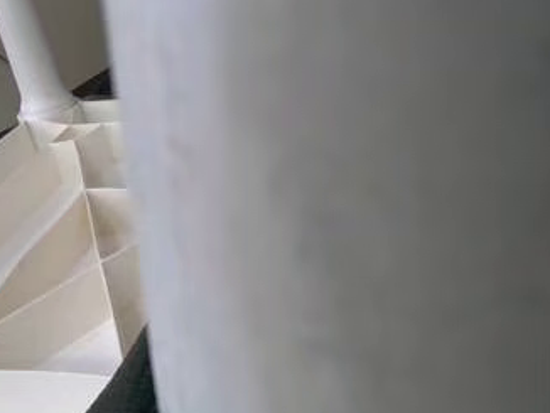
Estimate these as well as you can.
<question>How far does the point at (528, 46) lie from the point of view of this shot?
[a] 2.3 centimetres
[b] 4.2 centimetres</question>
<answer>b</answer>
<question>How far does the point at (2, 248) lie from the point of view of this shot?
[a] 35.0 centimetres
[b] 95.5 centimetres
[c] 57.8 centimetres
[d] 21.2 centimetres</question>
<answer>a</answer>
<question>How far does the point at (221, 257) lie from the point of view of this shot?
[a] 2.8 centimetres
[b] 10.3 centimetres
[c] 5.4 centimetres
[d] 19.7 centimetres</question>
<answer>c</answer>
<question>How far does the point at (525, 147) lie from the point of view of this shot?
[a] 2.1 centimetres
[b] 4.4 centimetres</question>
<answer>b</answer>
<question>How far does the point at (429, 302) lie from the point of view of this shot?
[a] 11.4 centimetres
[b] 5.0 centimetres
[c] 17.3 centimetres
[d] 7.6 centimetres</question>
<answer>b</answer>
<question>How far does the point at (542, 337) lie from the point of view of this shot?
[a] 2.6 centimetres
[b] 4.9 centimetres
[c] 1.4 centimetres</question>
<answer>b</answer>
